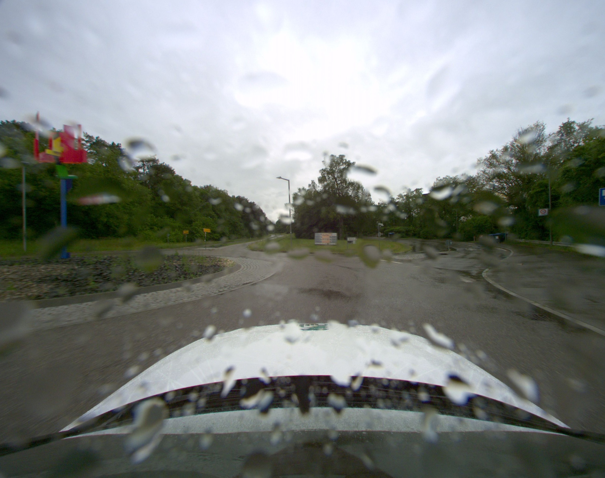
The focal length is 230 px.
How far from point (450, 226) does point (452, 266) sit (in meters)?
46.3

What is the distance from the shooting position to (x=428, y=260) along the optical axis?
14935mm

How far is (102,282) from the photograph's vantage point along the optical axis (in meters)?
6.74

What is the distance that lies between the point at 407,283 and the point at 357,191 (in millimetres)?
51115

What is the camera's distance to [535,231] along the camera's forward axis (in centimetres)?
2694

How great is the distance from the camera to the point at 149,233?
37.7m

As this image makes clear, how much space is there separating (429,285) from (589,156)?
14.2 meters

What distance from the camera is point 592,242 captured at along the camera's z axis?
50.1ft

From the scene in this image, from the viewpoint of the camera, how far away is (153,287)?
22.3 feet

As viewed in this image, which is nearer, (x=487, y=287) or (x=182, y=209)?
(x=487, y=287)

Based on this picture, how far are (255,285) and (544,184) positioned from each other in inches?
1259

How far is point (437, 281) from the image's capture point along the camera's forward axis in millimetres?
8198

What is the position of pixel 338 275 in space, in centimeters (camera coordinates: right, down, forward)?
(130, 155, 927)

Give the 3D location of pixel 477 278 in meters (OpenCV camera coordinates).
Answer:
(6.51, 1.52, 8.62)

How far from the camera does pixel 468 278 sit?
8.62 m

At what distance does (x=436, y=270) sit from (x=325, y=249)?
17116 mm

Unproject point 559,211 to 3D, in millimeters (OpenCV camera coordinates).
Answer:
(23255, -2363, 20853)

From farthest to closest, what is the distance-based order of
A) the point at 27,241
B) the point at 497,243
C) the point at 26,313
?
the point at 497,243 → the point at 27,241 → the point at 26,313

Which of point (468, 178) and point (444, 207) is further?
point (444, 207)

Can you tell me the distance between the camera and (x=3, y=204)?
25.8m

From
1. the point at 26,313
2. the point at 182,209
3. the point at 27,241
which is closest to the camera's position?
the point at 26,313

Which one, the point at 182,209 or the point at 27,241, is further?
the point at 182,209

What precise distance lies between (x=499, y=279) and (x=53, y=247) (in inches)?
1422
